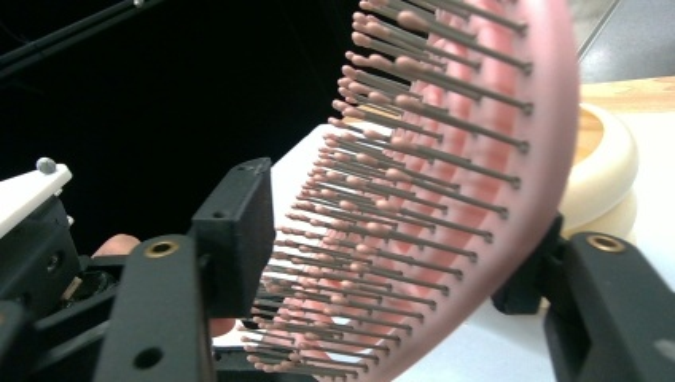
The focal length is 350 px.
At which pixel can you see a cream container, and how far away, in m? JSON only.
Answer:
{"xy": [613, 159], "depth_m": 0.162}

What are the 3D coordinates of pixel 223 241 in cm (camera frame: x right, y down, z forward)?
(-2.5, 1.1, 7.7)

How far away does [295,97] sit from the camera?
1.308 m

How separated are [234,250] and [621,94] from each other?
1.470 feet

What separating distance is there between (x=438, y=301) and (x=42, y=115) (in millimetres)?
1163

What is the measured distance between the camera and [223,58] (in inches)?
44.38

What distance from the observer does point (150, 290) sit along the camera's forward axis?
62mm

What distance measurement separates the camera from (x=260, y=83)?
3.993 ft

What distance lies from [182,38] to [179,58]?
0.057 m

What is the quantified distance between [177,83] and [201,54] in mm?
119

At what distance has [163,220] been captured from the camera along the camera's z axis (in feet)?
3.705

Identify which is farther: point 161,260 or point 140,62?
point 140,62

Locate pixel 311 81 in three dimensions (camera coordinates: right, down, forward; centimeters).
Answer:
(-10.0, -42.0, 133.6)

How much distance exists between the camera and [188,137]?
111.9 centimetres

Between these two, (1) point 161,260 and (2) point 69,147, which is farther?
(2) point 69,147

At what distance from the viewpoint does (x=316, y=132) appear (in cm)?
60.6

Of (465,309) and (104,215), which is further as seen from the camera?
(104,215)

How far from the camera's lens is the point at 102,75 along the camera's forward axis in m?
0.945
